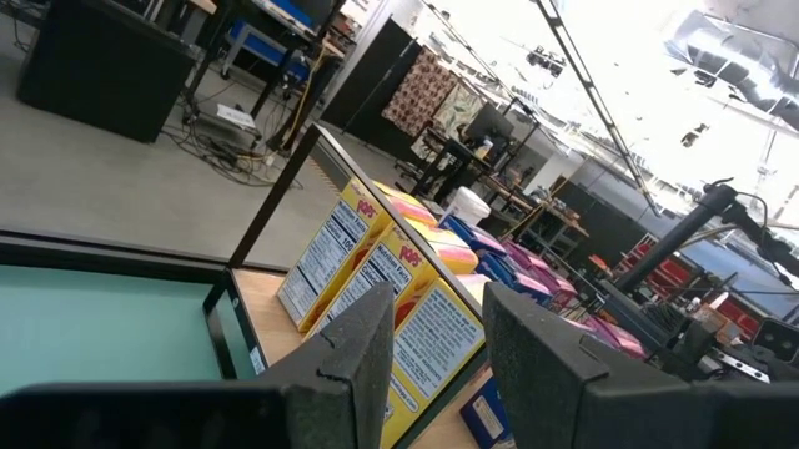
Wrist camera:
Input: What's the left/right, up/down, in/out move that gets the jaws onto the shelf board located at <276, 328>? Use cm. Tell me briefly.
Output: 10.6 cm left, 11.9 cm down and 16.2 cm forward, gripper frame.
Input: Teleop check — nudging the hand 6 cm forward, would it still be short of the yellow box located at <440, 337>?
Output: yes
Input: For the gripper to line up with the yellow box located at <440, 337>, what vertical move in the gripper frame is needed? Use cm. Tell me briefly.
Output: 7.9 cm down in the tool frame.
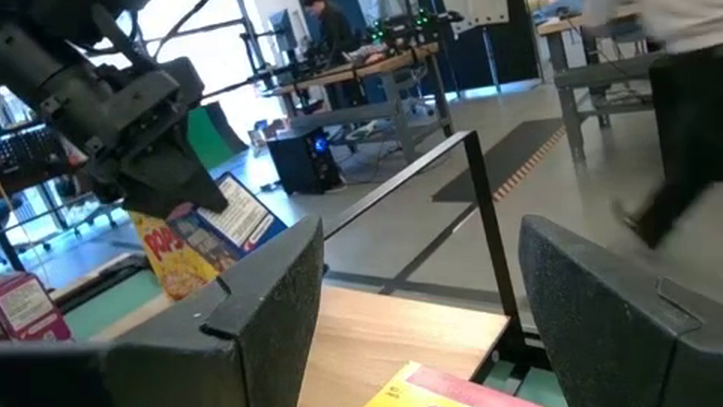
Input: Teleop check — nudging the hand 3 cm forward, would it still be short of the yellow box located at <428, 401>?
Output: yes
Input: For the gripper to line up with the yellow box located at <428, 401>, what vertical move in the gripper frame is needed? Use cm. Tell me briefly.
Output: 9.7 cm down in the tool frame.
